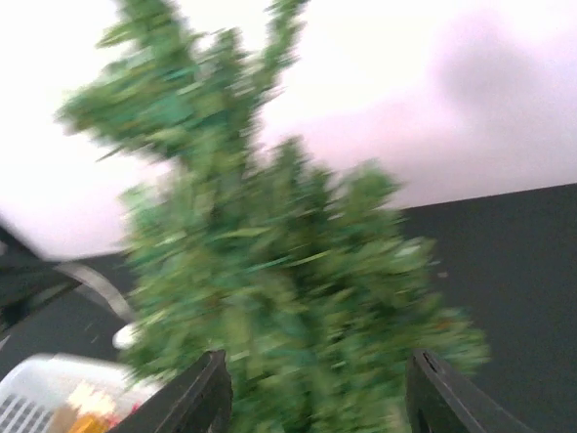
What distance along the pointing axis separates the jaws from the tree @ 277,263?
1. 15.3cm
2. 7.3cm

2.

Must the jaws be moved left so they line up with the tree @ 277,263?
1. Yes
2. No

1.

